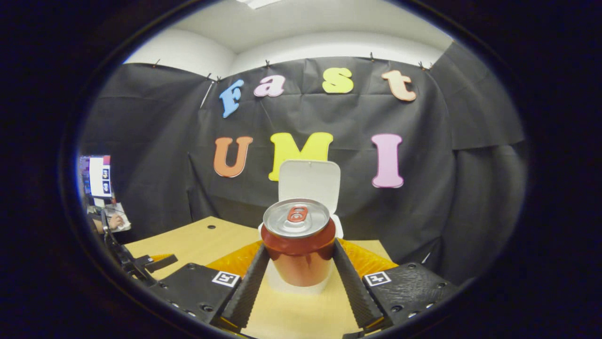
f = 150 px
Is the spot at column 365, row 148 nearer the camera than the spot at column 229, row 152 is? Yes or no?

yes

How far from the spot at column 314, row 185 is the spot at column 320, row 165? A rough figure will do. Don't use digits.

seven centimetres

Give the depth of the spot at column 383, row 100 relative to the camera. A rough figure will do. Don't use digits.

sixty-six centimetres

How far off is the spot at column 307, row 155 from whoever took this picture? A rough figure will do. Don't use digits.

seventy-nine centimetres

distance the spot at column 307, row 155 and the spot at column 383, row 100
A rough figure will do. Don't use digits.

fifty-eight centimetres

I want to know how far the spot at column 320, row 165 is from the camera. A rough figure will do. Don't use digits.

forty-six centimetres

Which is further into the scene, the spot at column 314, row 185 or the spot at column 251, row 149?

the spot at column 251, row 149

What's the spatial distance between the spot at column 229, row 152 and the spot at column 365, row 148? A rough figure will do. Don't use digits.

eighty-four centimetres

